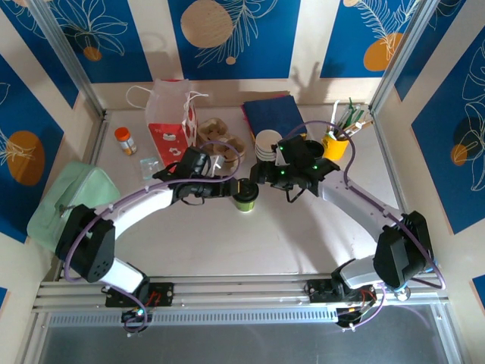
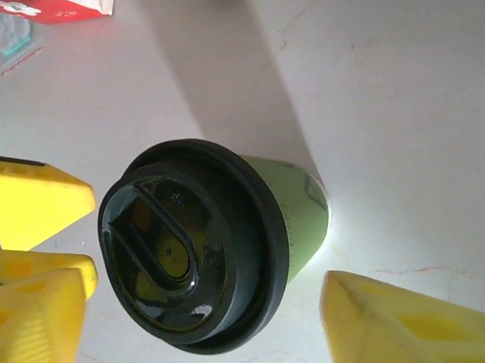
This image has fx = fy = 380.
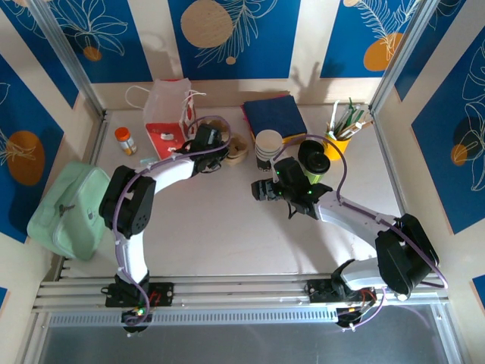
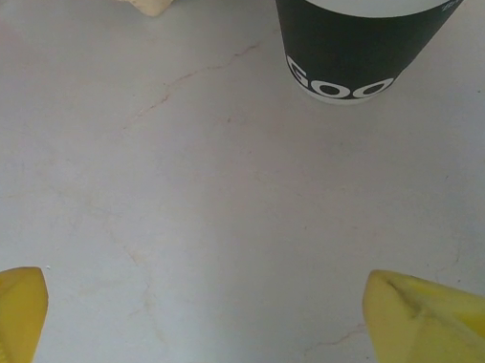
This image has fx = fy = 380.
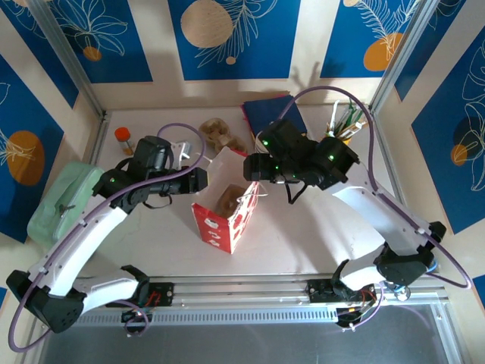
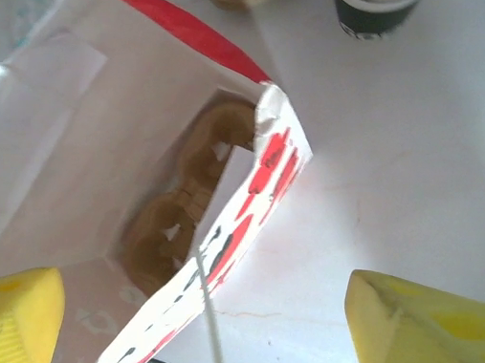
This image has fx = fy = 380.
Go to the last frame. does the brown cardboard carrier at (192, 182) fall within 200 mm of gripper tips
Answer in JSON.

{"answer": false}

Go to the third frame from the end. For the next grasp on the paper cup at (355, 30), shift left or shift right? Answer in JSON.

{"answer": "right"}

